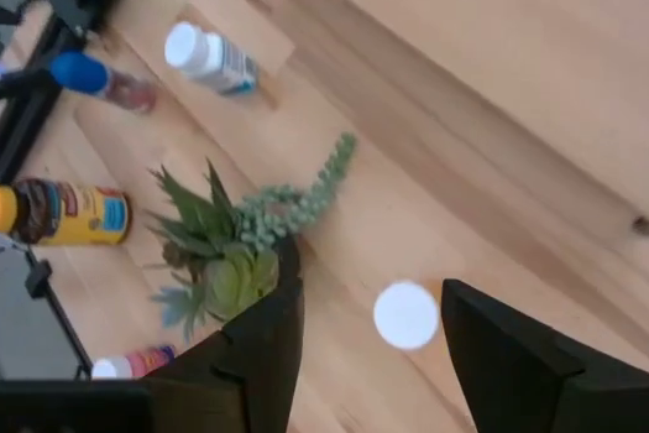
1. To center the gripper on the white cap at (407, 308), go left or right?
Right
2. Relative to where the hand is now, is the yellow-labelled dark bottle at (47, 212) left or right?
Left
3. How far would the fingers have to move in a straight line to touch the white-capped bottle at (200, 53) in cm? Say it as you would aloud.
Thirty-three centimetres
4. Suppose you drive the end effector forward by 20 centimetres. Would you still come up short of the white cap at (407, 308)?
No
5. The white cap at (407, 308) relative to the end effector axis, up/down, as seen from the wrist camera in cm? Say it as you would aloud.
Nine centimetres down
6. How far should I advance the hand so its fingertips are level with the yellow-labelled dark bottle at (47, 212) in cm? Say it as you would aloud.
Twenty-nine centimetres
